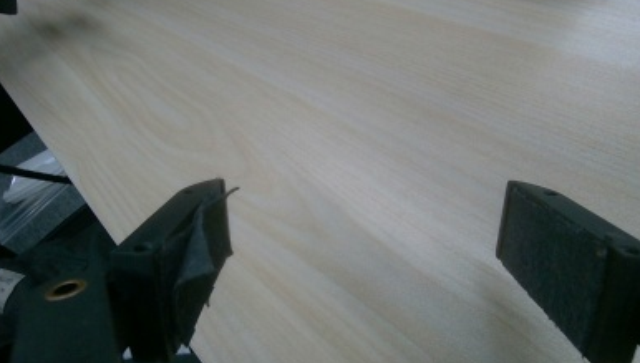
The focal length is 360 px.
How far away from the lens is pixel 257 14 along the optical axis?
0.240 m

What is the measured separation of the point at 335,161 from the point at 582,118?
0.101 meters

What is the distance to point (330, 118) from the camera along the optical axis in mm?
175

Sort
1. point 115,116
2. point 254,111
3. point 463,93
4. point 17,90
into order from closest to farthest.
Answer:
point 463,93, point 254,111, point 115,116, point 17,90

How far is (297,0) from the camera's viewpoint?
0.770 feet

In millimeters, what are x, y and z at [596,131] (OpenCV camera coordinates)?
(106, -19, 134)

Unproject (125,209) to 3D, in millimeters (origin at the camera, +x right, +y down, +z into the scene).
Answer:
(-98, 14, 183)

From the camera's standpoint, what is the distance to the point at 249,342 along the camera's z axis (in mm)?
132

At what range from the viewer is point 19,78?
0.288 metres

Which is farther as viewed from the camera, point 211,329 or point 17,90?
point 17,90

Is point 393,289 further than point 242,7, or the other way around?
point 242,7

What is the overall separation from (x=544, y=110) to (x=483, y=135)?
0.027m

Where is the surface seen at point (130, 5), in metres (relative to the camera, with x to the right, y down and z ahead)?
(-0.159, -0.148, 0.301)

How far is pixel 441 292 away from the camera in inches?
4.78

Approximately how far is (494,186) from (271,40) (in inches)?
6.16

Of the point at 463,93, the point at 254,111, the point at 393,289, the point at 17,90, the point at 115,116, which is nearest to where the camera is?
the point at 393,289

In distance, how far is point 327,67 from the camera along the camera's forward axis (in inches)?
7.65

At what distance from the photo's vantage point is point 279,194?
0.161 metres

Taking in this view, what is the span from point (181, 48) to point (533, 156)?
221 mm

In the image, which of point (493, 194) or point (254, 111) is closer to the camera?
point (493, 194)

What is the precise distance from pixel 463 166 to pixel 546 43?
77 mm

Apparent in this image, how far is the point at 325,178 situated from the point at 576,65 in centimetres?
11.9

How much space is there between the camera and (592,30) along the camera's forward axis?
15.8 cm
